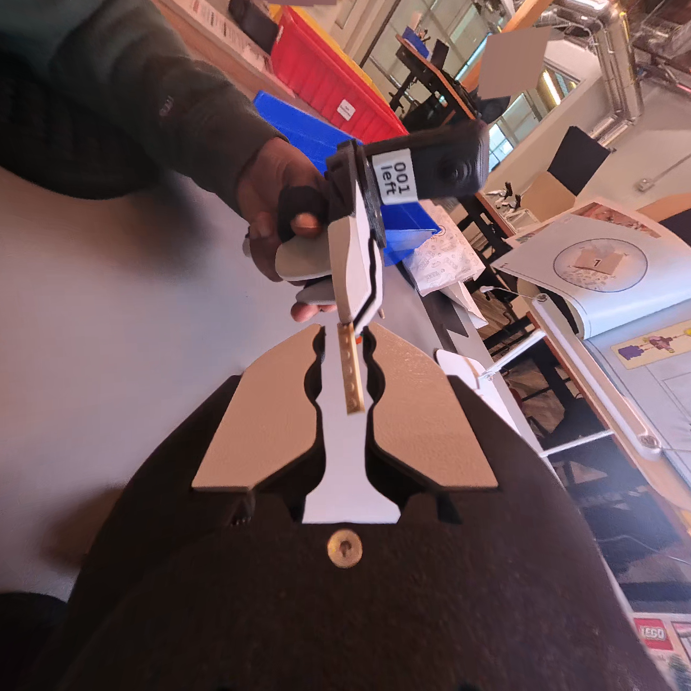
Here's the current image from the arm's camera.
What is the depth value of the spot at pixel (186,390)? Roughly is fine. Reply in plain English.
The distance from the camera to the spot at pixel (186,390) is 8 inches.
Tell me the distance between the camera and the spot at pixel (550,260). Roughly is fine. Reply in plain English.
The scene depth at the spot at pixel (550,260) is 14 inches.
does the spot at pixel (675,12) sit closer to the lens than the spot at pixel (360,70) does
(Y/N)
N.
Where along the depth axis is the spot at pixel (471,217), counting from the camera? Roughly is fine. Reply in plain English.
The distance between the lens and the spot at pixel (471,217) is 93 inches.
